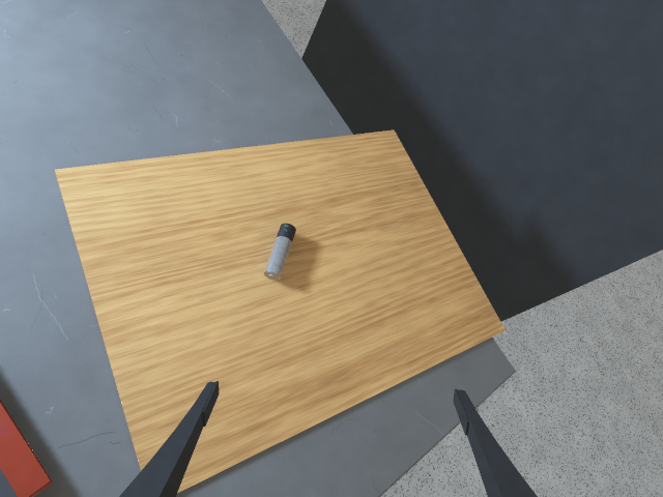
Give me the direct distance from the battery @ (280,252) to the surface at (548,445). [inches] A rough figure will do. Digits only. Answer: 46
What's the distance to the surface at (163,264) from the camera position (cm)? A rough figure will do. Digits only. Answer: 35
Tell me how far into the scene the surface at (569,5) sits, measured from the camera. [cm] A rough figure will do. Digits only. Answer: 61
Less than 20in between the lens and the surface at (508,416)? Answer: No
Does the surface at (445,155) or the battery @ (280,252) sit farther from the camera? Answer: surface at (445,155)
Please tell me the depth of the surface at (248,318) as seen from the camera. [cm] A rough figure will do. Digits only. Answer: 36
